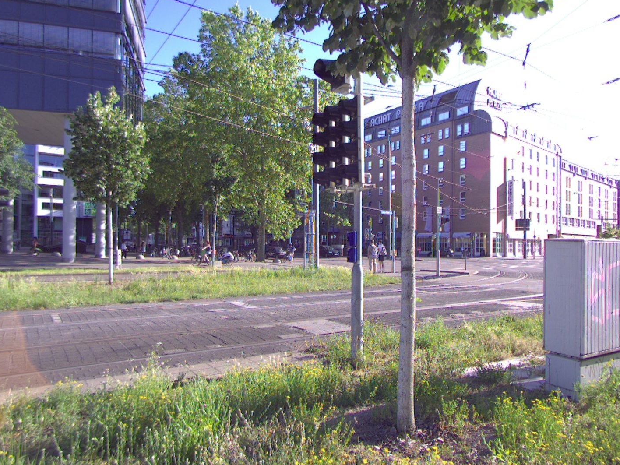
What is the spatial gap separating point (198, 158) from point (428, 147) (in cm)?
5656

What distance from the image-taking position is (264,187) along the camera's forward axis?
39420 millimetres

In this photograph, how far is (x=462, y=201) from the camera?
72979mm

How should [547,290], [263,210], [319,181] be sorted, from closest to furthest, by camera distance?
[547,290]
[319,181]
[263,210]

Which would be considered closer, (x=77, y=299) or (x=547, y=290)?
(x=547, y=290)

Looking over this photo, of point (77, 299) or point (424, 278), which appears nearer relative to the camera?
point (77, 299)

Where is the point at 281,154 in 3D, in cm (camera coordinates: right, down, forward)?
(-241, -633, 3648)

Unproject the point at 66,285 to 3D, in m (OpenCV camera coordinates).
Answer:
(-6.71, 1.39, 11.77)

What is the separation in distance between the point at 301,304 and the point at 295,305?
0.35 meters

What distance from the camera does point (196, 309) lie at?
33.5 feet

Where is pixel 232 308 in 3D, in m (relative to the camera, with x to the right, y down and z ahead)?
(-1.90, 1.76, 10.47)

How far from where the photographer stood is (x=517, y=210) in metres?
77.6

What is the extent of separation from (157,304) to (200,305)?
1.05m

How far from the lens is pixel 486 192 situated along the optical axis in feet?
227

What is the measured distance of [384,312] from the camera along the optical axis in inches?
398

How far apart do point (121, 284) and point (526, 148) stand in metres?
82.3

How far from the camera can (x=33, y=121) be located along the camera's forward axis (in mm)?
32097

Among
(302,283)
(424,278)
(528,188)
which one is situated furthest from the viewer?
(528,188)

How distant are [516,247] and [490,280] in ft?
212

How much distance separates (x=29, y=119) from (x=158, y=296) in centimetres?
2732

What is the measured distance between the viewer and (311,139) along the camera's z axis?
6.05m

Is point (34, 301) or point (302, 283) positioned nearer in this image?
point (34, 301)

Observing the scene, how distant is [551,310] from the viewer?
4.23 meters
